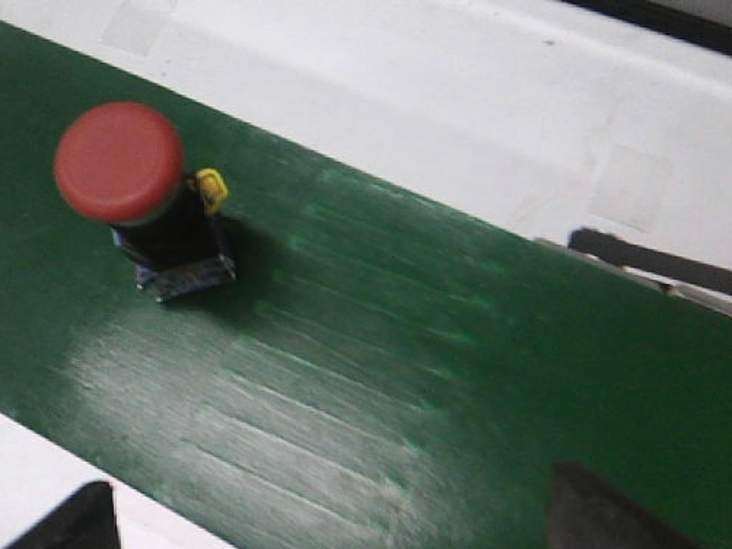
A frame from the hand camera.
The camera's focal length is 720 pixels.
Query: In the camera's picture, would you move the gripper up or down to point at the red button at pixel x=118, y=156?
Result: Up
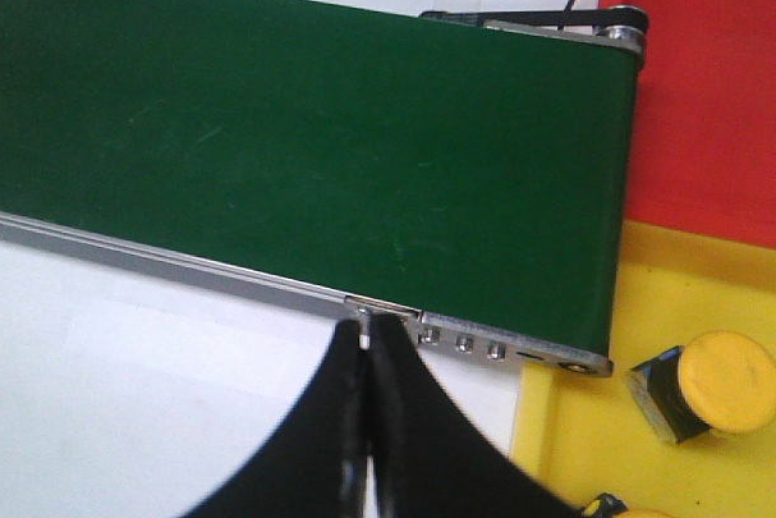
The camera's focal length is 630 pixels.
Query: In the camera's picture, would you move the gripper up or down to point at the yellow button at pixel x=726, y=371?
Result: Down
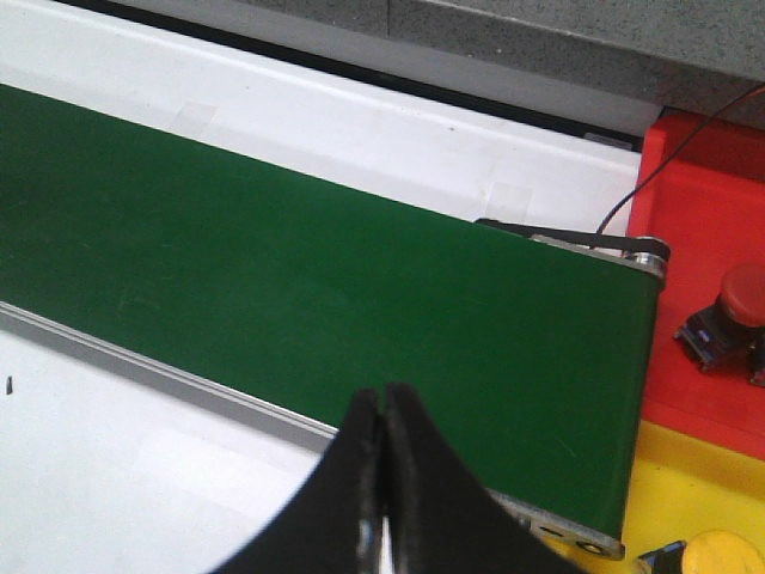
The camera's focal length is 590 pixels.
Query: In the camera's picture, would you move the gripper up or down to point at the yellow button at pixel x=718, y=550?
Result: Down
